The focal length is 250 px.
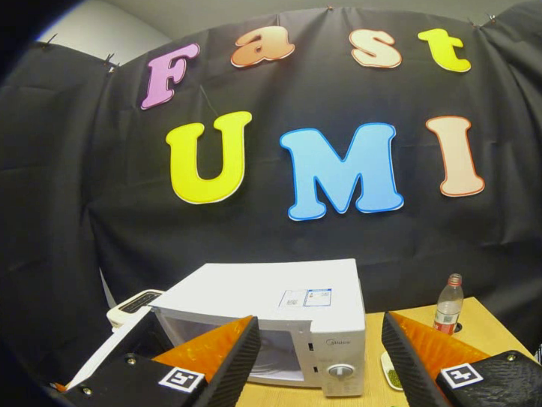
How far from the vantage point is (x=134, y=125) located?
0.774 m

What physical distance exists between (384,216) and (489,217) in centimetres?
37.2

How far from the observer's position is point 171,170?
0.738m

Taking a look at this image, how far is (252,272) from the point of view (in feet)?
1.784

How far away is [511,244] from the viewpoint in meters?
0.471

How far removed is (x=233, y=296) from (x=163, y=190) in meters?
0.511

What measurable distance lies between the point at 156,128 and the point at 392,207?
84.3cm

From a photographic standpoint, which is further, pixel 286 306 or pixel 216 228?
pixel 216 228

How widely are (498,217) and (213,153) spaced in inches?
37.39

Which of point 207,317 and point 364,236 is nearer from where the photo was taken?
point 207,317

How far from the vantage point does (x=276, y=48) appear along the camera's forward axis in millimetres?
660

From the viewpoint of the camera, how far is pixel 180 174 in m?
0.733

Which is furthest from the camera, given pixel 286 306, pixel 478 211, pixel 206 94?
pixel 206 94

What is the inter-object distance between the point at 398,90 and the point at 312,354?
2.687 ft

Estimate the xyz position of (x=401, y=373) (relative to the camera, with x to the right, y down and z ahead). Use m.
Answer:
(0.061, 0.098, 0.078)

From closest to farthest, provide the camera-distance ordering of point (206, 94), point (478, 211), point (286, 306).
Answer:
point (286, 306), point (478, 211), point (206, 94)

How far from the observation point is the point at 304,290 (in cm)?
40.4

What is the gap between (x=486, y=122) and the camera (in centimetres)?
51.1

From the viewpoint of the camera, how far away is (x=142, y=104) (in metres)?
0.758

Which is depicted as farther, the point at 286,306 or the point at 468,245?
the point at 468,245

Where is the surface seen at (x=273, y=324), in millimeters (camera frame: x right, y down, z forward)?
(-3, 211, 329)

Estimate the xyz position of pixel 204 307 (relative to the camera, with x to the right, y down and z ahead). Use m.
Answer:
(-0.129, 0.206, 0.385)

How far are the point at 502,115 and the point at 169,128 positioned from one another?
115.9 centimetres
